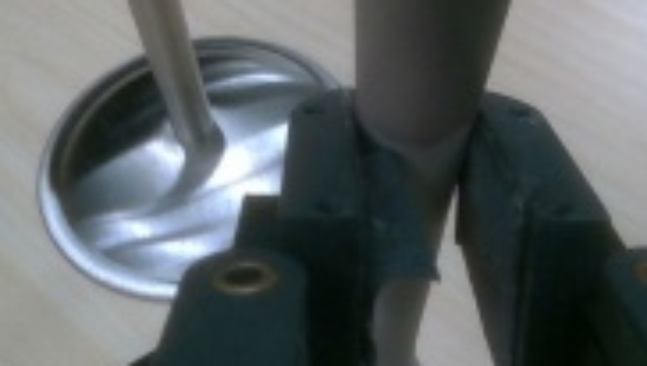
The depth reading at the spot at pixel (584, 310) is 3.0 in.
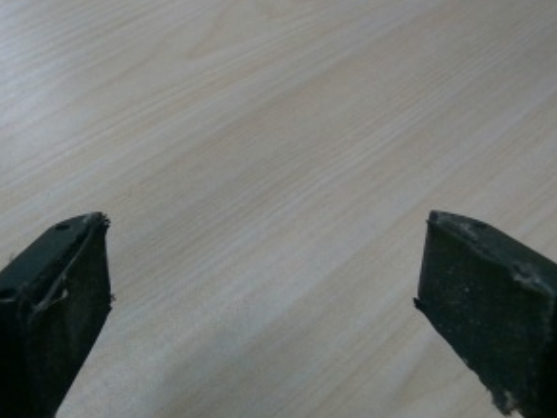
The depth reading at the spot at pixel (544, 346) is 2.7 in.
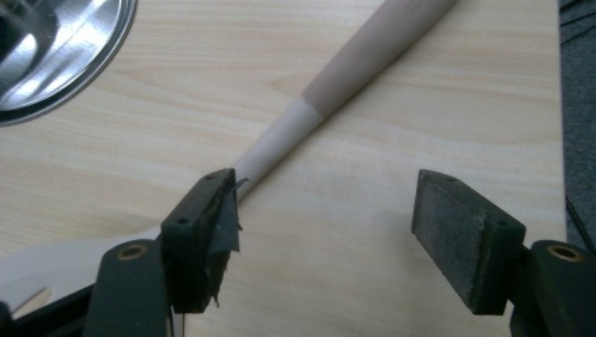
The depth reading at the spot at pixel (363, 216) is 5.2 in.
